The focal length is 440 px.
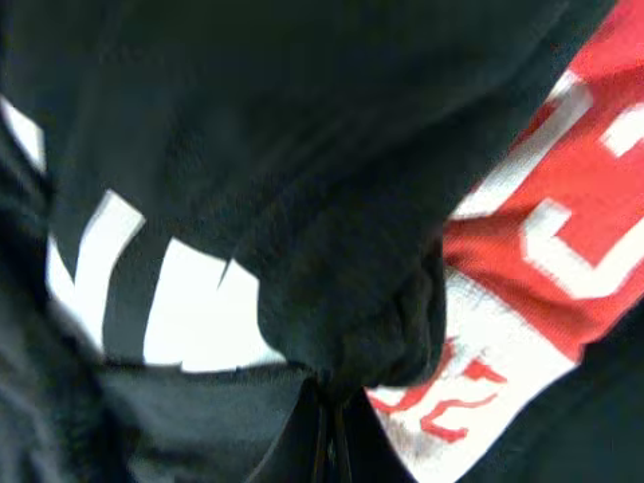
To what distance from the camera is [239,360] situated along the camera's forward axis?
0.389 feet

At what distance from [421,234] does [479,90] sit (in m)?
0.037

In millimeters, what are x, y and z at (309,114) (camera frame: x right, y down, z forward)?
(-3, -31, 106)

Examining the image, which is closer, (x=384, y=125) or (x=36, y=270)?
(x=384, y=125)

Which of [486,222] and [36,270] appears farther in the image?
[36,270]

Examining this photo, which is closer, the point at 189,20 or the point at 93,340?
the point at 189,20

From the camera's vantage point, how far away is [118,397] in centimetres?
14.2

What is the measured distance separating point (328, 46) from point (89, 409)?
5.44 inches

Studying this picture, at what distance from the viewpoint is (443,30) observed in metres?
0.099

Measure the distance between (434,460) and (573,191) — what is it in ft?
0.261

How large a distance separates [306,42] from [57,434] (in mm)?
147

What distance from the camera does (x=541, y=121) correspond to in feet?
0.358

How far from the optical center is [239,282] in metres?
0.116

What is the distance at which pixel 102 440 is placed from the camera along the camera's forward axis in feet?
0.505

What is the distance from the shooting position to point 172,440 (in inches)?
5.41

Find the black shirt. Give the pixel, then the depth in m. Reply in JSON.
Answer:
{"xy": [242, 134], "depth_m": 0.110}

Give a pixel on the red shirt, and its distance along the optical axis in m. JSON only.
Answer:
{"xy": [603, 201], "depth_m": 0.104}

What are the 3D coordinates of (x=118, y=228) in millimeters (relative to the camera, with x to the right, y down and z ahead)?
(-59, -4, 128)

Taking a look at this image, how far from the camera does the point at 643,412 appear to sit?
120mm
